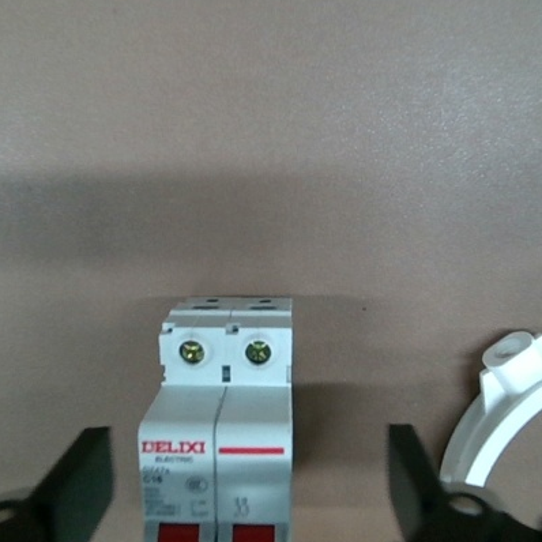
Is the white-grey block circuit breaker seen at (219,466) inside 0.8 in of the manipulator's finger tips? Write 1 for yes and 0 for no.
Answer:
0
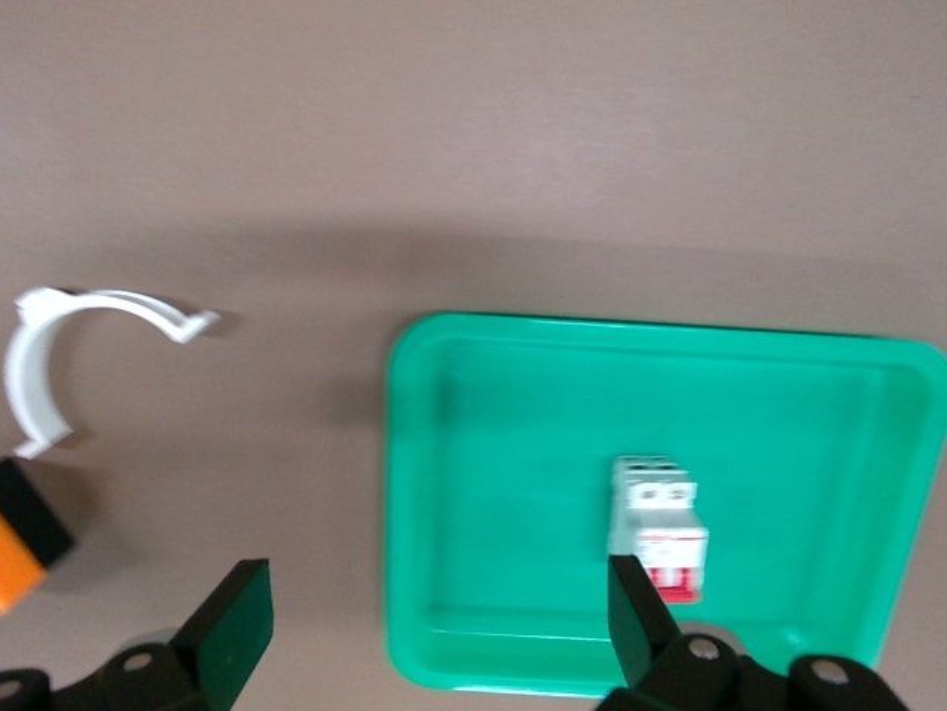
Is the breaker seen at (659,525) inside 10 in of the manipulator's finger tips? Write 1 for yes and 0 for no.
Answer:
1
